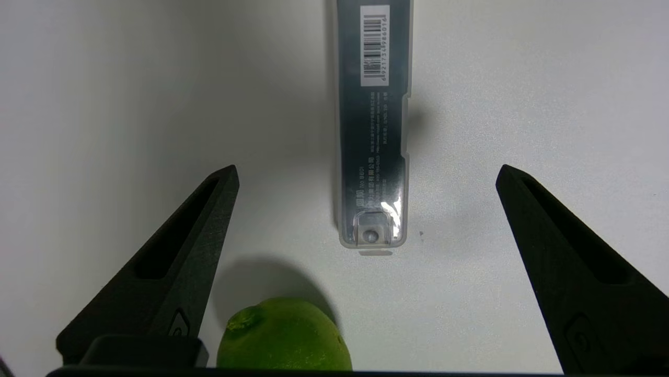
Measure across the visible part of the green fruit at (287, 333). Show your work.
Actual size ≈ 5.5 cm
Endpoints: (224, 332), (339, 334)
Apparent size = √((339 - 224)² + (334 - 332)²) = 115 px
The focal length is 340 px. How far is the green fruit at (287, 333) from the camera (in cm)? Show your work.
Distance = focal length · actual size / apparent size = 340 · 5.5 / 115 = 16.3 cm
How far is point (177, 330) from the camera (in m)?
0.078
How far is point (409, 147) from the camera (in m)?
0.188
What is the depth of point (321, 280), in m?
0.207
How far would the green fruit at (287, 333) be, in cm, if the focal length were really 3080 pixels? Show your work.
Distance = focal length · actual size / apparent size = 3080 · 5.5 / 115 = 147.3 cm
